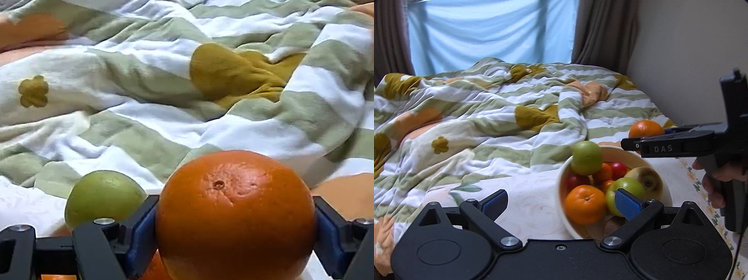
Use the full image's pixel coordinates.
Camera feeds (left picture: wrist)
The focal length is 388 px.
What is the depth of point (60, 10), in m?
0.74
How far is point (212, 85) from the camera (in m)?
0.60
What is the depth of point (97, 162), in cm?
52.7
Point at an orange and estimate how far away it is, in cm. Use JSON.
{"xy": [235, 226], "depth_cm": 10.4}
